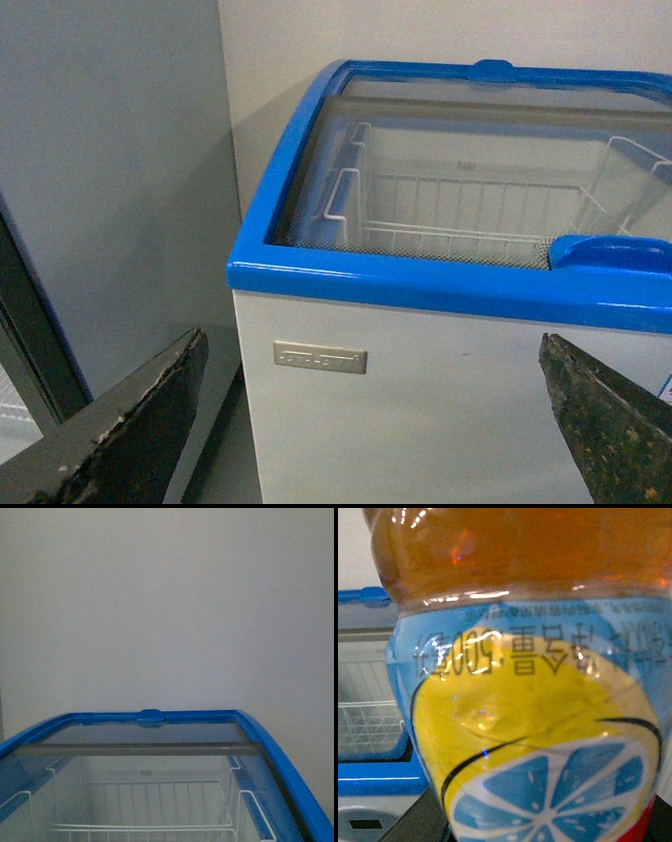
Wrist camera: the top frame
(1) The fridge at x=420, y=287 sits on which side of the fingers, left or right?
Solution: right
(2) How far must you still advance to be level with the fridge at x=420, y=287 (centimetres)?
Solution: about 14.5 cm
